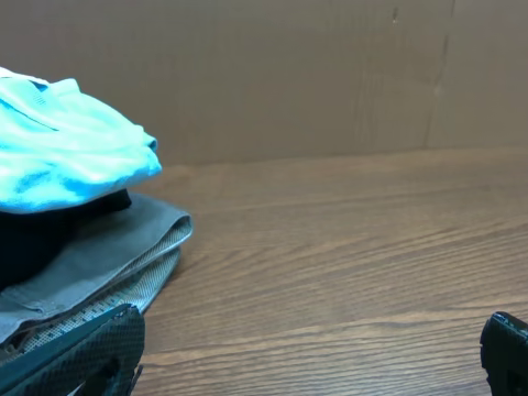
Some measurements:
How far forward until the jaws are level with the blue cloth @ (56, 152)?
Answer: 0.153 metres
Is the blue cloth @ (56, 152) on the gripper's right or left side?
Answer: left
